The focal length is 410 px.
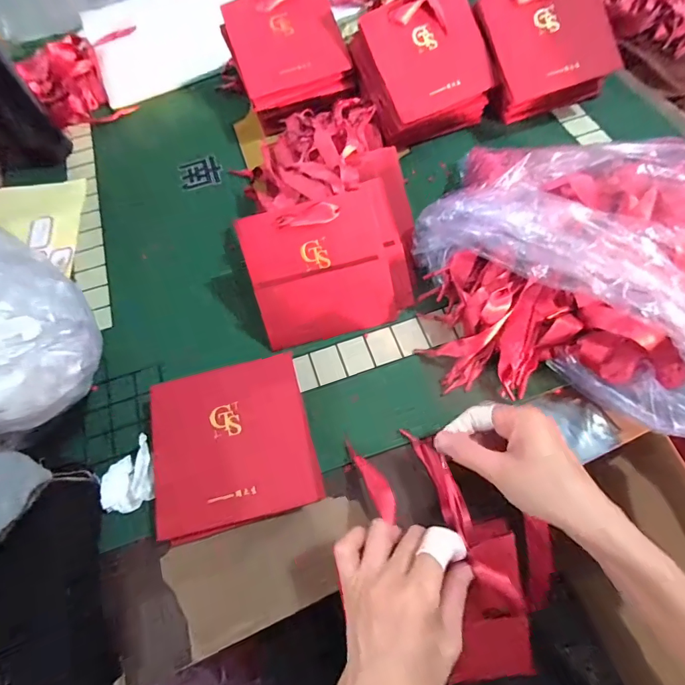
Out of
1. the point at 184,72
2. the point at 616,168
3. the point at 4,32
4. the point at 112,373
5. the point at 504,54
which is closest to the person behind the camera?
the point at 616,168

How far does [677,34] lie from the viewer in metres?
0.596

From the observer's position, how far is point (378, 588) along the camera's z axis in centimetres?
27.8

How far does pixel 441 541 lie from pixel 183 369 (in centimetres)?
37.2

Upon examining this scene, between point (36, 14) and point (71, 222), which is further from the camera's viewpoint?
point (36, 14)

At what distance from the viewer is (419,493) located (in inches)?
14.95

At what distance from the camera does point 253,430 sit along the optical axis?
14.97 inches

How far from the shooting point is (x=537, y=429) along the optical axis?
308 mm

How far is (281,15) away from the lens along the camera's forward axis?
21.12 inches

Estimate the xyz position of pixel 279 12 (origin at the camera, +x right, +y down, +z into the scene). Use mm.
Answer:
(-83, -430, 537)

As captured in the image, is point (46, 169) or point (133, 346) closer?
point (133, 346)

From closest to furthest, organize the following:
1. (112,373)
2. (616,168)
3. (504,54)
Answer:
(616,168) → (112,373) → (504,54)

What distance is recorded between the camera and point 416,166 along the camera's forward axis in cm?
55.5

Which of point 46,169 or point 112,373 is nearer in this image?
point 112,373

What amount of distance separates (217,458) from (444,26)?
57.0 centimetres

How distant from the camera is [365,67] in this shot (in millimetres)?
517

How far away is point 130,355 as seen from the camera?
47.9 cm

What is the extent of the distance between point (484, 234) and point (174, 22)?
715 millimetres

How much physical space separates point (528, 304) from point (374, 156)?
0.776 ft

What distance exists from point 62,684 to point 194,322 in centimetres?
37.6

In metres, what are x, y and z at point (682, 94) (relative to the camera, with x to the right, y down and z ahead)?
(0.470, -0.343, 0.568)

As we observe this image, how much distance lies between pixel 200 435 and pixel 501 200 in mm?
351

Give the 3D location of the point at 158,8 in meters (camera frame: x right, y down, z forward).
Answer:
(-0.318, -0.578, 0.713)
